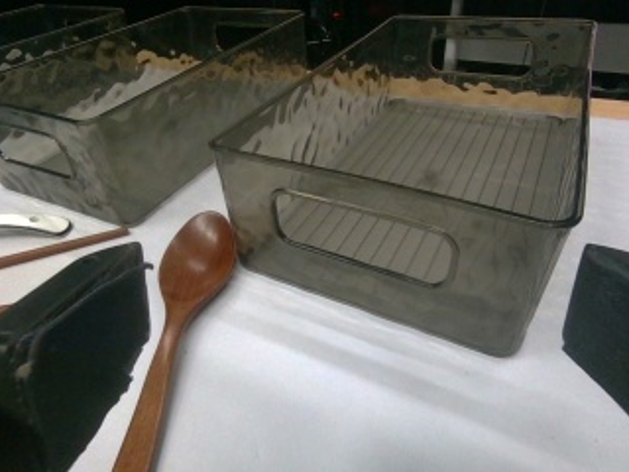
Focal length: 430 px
Prompt: Tell me the distance between the camera and the spot at pixel (x=541, y=347). In cm, please. A rough figure will do. Answer in a sentence.
Response: The camera's distance to the spot at pixel (x=541, y=347) comes out to 19 cm.

Prompt: The spot at pixel (x=164, y=362) and the spot at pixel (x=56, y=207): which one is nearer to the camera? Answer in a sentence.
Response: The nearer to the camera, of the spot at pixel (x=164, y=362) and the spot at pixel (x=56, y=207), is the spot at pixel (x=164, y=362).

Prompt: which of the spot at pixel (x=533, y=63) and the spot at pixel (x=285, y=120) does the camera see from farther away
Answer in a sentence.
Response: Of the spot at pixel (x=533, y=63) and the spot at pixel (x=285, y=120), the one with the larger depth is the spot at pixel (x=533, y=63).

Prompt: Report the depth value at the spot at pixel (x=356, y=429). In cm, please. A rough figure will do. Answer in a sentence.
Response: The camera's distance to the spot at pixel (x=356, y=429) comes out to 17 cm.

Prompt: Would the spot at pixel (x=419, y=396) be more than 40 cm from the camera in this shot? Reply YES or NO.
Response: NO

